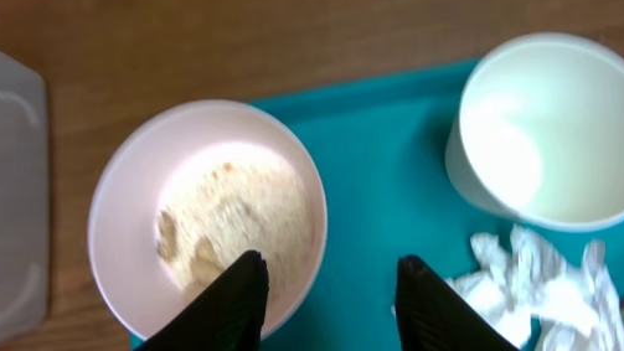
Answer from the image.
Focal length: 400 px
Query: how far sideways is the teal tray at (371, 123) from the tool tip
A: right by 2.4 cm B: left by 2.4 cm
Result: A: right by 2.4 cm
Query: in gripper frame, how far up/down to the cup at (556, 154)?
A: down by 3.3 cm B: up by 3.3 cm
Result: A: down by 3.3 cm
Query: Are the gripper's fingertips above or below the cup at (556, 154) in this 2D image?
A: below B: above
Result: A: below
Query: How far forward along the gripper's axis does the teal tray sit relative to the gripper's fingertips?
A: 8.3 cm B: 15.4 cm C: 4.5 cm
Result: B: 15.4 cm
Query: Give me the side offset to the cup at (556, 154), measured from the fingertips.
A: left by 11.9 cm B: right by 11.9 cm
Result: B: right by 11.9 cm
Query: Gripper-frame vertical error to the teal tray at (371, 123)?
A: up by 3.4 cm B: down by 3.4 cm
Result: B: down by 3.4 cm
